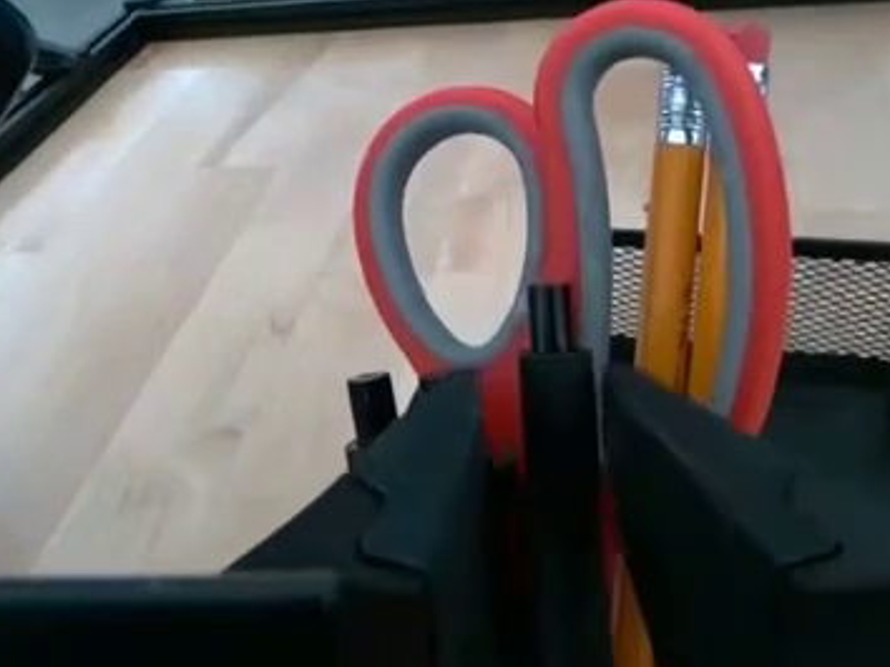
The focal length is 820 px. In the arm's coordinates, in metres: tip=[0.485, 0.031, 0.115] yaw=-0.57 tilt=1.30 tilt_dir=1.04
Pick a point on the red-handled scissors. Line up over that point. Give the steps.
Red-handled scissors: at (592, 192)
Going straight down, the gripper lands at: (534, 393)
Offset right in the image: about 0.009 m
Offset up in the image: about 0.010 m
Image right, in the arm's axes = (cos(yaw), sin(yaw)) = (cos(-0.57), sin(-0.57)) = (0.842, -0.540)
Image up, in the arm's axes = (-sin(yaw), cos(yaw)) = (0.540, 0.842)
Move = offset right * image right + offset up * image up = 0.009 * (0.842, -0.540) + 0.010 * (0.540, 0.842) = (0.013, 0.004) m
New position = tip + move = (0.485, 0.031) + (0.013, 0.004) = (0.498, 0.035) m
Length of the move = sqrt(0.013^2 + 0.004^2) = 0.014 m
Lined up already (within 0.02 m)? 0.014 < 0.02, so yes
